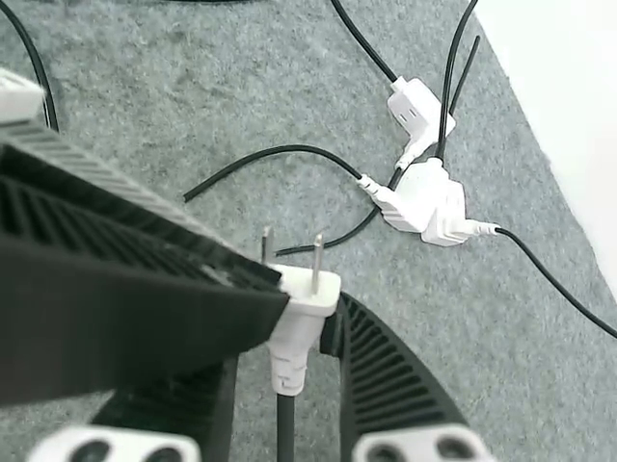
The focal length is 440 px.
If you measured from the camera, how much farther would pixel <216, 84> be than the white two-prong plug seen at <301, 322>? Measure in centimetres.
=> 16.3
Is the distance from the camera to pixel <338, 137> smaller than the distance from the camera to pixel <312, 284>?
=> no
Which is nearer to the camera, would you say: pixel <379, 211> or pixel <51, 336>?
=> pixel <51, 336>
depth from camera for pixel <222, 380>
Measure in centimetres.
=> 9.7
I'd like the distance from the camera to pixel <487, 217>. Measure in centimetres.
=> 38.4
